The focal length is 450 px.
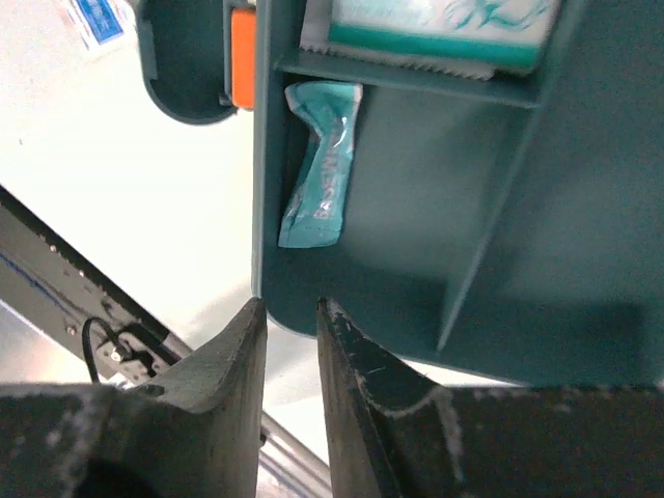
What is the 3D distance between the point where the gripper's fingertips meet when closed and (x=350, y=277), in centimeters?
5.2

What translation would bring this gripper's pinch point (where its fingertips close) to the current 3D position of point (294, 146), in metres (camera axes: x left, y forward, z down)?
(0.000, 0.006, -0.053)

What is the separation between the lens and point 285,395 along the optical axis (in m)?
0.439

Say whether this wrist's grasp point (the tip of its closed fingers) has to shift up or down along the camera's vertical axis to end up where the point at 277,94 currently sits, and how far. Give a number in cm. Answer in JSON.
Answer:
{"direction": "up", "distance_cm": 6.5}

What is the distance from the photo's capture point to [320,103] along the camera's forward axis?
14.7 centimetres

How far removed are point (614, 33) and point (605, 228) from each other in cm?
7.0

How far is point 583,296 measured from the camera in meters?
0.188

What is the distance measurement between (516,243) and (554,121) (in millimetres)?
49

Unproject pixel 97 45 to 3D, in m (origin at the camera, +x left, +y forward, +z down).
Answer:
(0.145, 0.262, -0.126)

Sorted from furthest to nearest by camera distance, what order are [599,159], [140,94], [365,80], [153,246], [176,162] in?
[153,246] → [176,162] → [140,94] → [599,159] → [365,80]

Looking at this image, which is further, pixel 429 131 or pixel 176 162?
pixel 176 162

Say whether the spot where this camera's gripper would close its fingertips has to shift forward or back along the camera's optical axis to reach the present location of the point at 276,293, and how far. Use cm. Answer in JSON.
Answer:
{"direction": "forward", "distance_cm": 3.6}

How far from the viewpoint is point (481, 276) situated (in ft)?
0.618

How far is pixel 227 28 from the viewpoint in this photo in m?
0.131

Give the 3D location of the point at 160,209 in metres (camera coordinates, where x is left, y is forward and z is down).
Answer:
(0.131, 0.329, -0.030)

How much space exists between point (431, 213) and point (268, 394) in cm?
33.0

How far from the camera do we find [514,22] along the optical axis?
0.124 meters

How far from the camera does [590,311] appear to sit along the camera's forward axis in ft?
0.626

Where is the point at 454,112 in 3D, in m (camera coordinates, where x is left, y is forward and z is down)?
(-0.039, 0.148, -0.044)

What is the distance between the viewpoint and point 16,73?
28.1 centimetres

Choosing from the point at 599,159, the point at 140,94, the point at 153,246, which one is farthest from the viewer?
the point at 153,246

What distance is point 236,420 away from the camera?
7.2 centimetres

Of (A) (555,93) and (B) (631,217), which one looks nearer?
(A) (555,93)

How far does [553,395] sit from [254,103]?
0.121 m

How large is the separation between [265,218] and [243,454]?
0.092 m

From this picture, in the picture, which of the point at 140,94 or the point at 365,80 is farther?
the point at 140,94

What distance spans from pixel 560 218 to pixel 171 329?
35.0 cm
